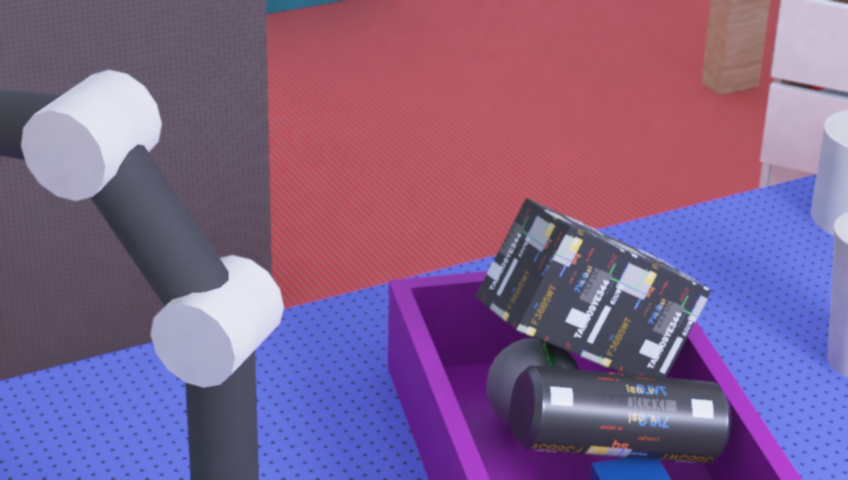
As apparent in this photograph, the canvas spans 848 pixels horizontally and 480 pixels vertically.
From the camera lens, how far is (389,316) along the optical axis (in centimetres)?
125.4

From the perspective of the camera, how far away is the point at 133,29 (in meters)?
2.539

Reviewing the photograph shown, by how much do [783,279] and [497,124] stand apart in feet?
7.104

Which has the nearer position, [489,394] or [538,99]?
[489,394]

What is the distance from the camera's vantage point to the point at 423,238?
3.132 m

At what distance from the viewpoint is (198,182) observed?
271.3 cm

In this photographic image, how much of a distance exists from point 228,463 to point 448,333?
1.006 feet

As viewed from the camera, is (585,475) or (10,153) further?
(585,475)

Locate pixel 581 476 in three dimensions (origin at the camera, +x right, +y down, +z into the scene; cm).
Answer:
(10.6, 15.9, 116.7)

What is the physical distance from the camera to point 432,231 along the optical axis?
3155 mm

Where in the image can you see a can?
(619, 415)

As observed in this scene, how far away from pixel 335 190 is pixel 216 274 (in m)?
2.338

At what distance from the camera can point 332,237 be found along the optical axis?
10.261 ft

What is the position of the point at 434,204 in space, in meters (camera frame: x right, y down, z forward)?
(0.020, -0.067, 3.245)

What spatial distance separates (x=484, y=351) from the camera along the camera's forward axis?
1.277 m

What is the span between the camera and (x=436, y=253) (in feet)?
10.127

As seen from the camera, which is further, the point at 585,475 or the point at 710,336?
the point at 710,336

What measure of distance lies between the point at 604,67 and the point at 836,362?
2569 mm
